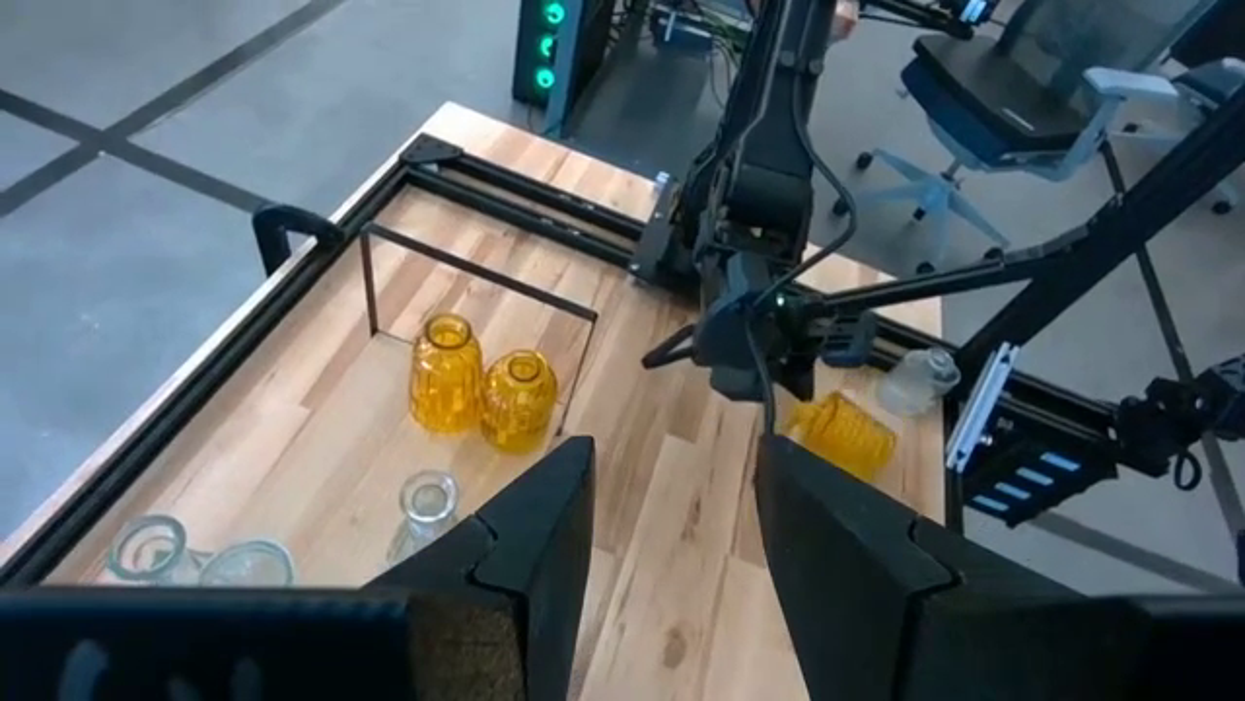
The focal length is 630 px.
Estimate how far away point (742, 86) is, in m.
0.591
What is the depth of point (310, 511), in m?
0.495
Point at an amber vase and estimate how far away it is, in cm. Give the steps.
Pixel: (831, 427)
Opposite edges: (802, 405), (886, 464)
Span in the image = √((886 - 802)² + (464 - 405)²) = 103 px
Physical span ≈ 10.5 cm
Depth = focal length · physical span / span in the image = 630 · 10.5 / 103 = 64.2 cm
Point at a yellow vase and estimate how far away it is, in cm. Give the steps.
Pixel: (448, 363)
Opposite edges: (411, 373), (481, 373)
Span in the image = 481 - 411 = 70 px
Physical span ≈ 5.5 cm
Depth = focal length · physical span / span in the image = 630 · 5.5 / 70 = 49.5 cm
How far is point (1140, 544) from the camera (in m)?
1.820
